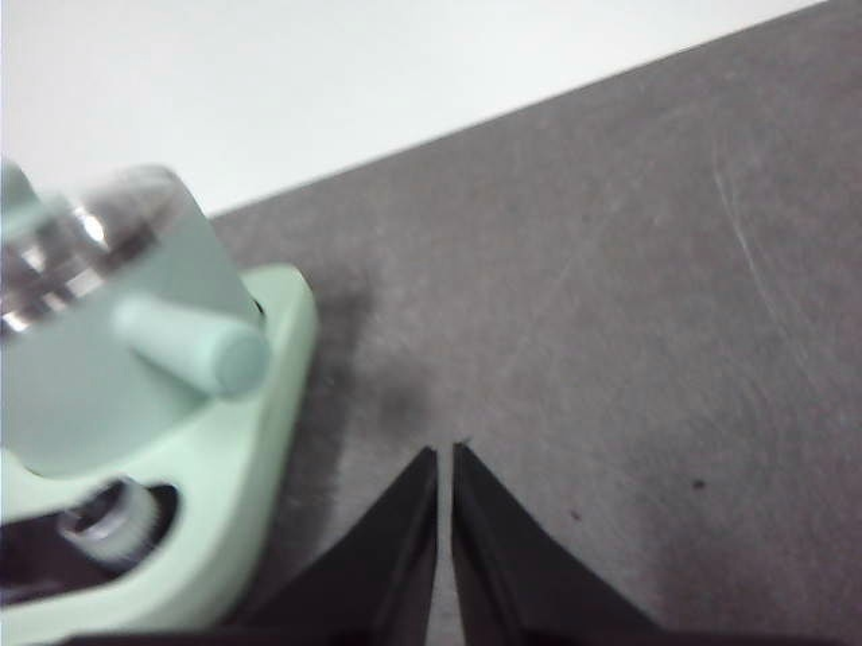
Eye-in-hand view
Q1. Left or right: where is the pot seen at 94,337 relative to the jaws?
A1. left

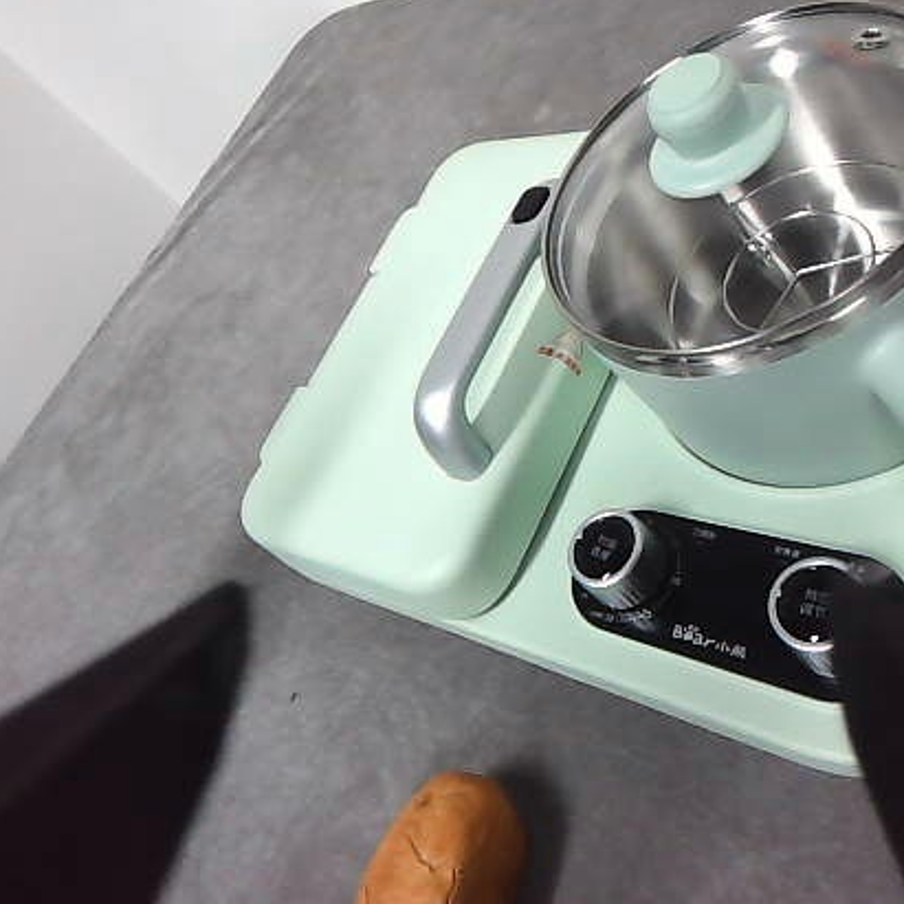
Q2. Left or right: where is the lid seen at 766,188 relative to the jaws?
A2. right

